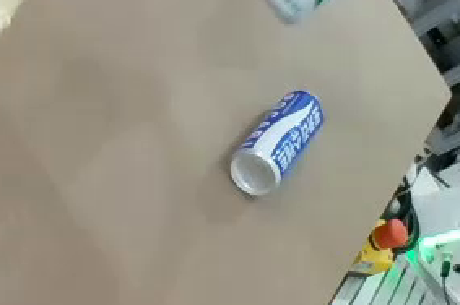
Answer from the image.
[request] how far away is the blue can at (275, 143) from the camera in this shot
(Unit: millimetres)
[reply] 538 millimetres
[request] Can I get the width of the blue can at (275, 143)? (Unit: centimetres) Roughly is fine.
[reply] 5 centimetres
